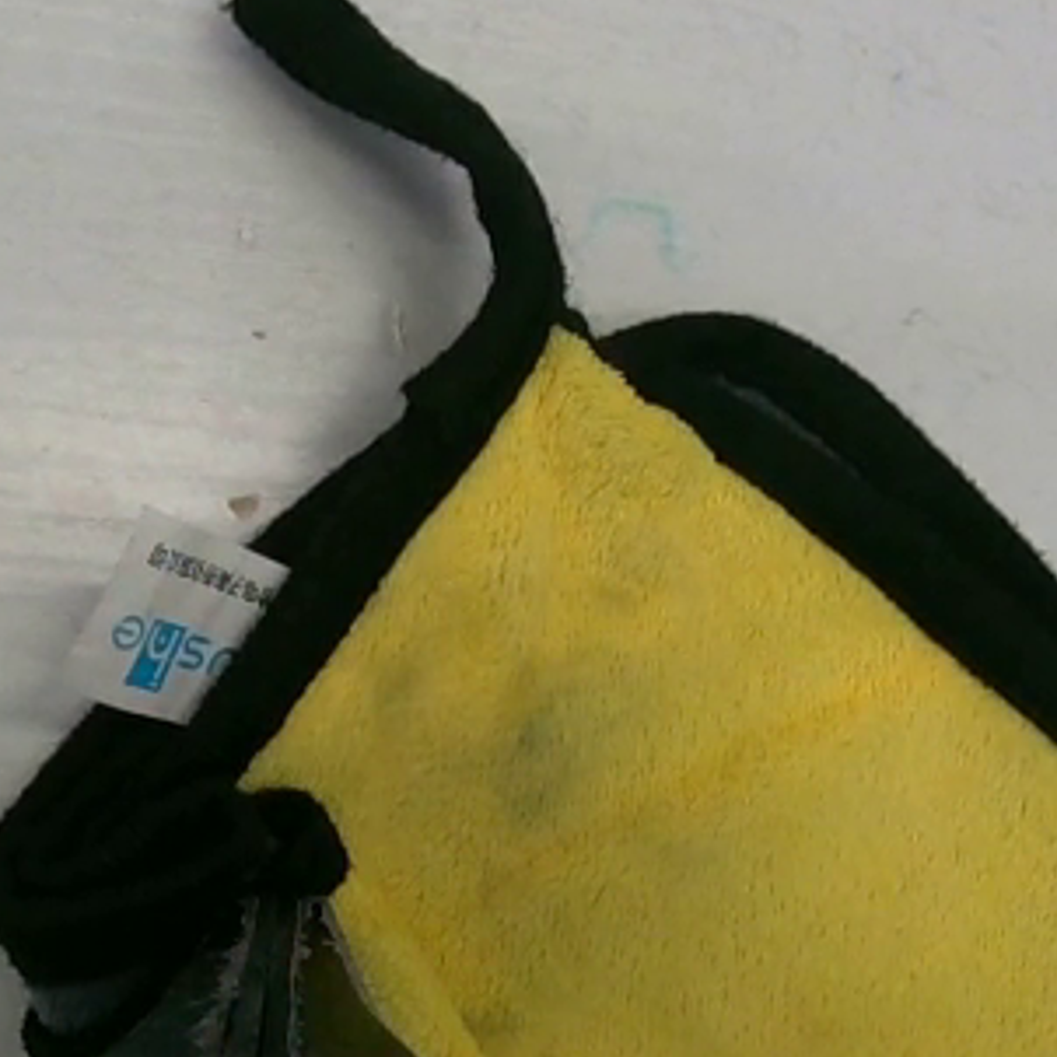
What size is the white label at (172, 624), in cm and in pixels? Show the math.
True size: about 2.1 cm
Edge pixels: (130, 707), (218, 536)
Size in pixels = sqrt((218 - 130)^2 + (707 - 536)^2) = 192 px
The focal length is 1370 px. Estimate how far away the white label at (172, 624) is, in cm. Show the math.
Depth = focal length * true size / size in pixels = 1370 * 2.1 / 192 = 15.0 cm
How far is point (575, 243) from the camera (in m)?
0.17
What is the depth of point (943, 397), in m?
0.19
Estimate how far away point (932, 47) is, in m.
0.19
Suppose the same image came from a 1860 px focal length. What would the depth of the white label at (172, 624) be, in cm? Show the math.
Depth = focal length * true size / size in pixels = 1860 * 2.1 / 192 = 20.3 cm
